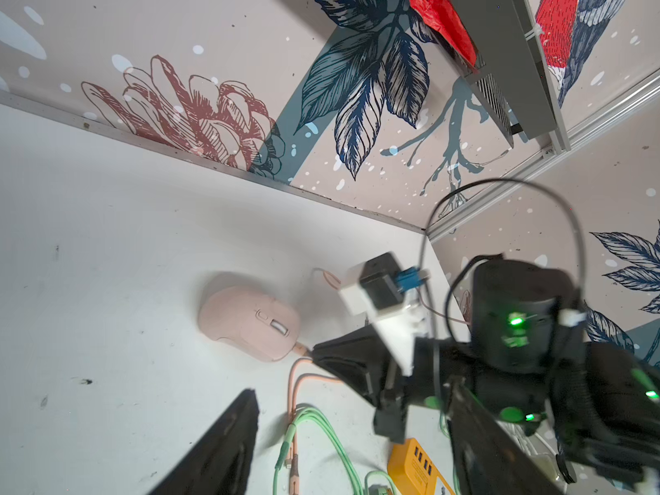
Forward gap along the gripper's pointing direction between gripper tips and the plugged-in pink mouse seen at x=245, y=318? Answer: 15.0 cm ahead.
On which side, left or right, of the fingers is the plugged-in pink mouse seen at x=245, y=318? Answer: Pretty sure it's left.
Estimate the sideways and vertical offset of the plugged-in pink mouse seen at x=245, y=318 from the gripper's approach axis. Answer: It's 10.5 cm left and 9.8 cm down.
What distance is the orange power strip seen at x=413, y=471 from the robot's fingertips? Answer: About 36.7 cm straight-line.
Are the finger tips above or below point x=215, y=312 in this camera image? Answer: In the camera image, the finger tips are below point x=215, y=312.
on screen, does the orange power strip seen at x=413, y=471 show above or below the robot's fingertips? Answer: In the photo, the orange power strip seen at x=413, y=471 is below the robot's fingertips.
